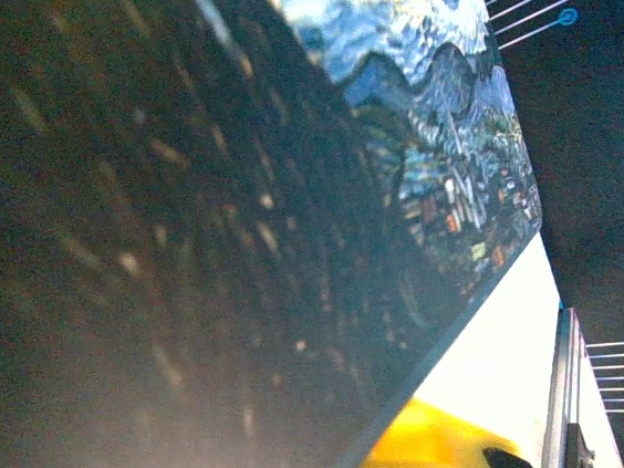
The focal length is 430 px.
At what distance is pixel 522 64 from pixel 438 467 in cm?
58.7

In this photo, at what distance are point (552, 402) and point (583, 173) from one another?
0.977 feet

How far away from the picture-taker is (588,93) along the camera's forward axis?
0.506 m

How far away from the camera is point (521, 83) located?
0.540 m

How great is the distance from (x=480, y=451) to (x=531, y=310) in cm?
39.0

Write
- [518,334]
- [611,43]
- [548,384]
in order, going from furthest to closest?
[611,43] > [548,384] > [518,334]

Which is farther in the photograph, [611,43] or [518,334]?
[611,43]

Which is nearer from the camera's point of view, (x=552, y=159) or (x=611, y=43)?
(x=611, y=43)

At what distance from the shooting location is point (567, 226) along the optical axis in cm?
56.5

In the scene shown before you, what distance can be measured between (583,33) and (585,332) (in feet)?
1.289

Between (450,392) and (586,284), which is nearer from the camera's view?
(450,392)

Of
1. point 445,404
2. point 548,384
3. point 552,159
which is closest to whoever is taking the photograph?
point 445,404

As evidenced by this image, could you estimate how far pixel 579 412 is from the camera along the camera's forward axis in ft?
1.572

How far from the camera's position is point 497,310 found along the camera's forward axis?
31.8cm

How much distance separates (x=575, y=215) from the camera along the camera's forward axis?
0.555 meters

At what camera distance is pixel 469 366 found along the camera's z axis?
249mm

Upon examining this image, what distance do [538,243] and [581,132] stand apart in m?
0.152

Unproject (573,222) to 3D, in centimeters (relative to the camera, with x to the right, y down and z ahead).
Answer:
(34.6, -1.5, 56.0)

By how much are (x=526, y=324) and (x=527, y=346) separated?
2.2 cm

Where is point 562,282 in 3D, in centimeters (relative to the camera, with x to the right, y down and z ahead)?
(35.1, 6.8, 59.1)

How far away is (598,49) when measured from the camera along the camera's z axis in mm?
488

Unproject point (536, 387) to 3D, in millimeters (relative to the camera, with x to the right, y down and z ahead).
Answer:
(189, 130, 355)

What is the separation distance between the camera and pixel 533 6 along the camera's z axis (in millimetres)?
507
